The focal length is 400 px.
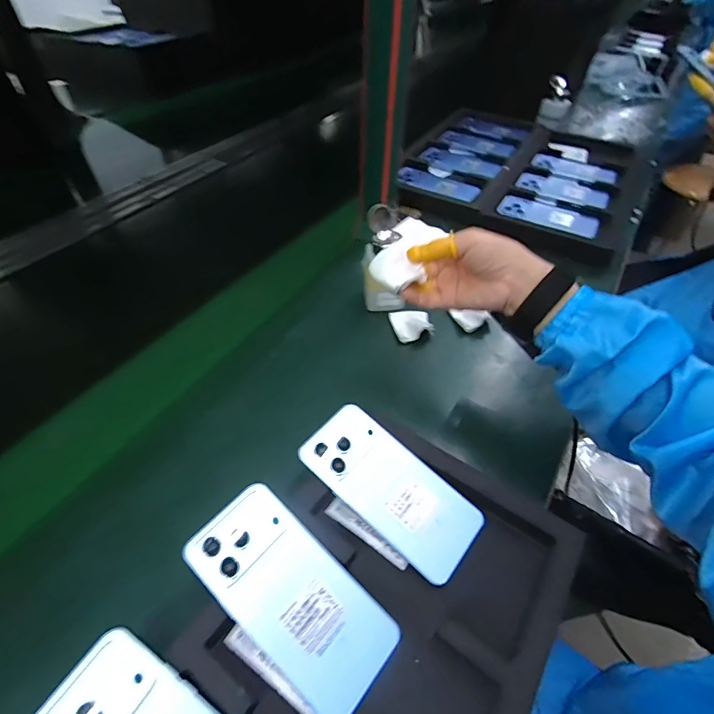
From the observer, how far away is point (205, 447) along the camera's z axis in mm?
431

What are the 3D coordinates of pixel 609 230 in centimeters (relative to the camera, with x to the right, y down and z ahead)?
(41.8, -20.9, 66.6)

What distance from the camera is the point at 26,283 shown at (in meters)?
0.988

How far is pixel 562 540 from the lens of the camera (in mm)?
329

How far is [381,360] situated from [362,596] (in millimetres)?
275

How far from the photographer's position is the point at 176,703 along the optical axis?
259 millimetres

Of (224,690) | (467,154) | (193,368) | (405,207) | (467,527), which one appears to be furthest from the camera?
(467,154)

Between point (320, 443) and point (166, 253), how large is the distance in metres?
0.994

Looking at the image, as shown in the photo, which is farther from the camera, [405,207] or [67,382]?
[67,382]

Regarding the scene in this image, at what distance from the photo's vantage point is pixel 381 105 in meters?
0.506

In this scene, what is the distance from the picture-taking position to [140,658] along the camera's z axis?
0.266m

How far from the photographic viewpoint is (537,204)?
721 mm

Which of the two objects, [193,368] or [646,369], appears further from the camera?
[193,368]

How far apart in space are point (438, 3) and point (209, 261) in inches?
81.41

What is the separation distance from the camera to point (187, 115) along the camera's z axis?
1.258m

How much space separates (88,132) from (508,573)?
128.4 centimetres

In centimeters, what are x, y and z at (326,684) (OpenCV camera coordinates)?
(-2.1, 22.5, 27.6)

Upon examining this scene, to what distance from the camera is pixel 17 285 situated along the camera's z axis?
0.981 metres

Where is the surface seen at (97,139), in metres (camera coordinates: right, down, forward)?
(-0.664, -0.556, 1.030)

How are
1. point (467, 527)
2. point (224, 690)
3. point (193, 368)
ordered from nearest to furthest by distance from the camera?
1. point (224, 690)
2. point (467, 527)
3. point (193, 368)

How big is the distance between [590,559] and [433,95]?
1.879 metres

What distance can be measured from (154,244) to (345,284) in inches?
31.70

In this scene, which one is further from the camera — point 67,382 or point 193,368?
point 67,382
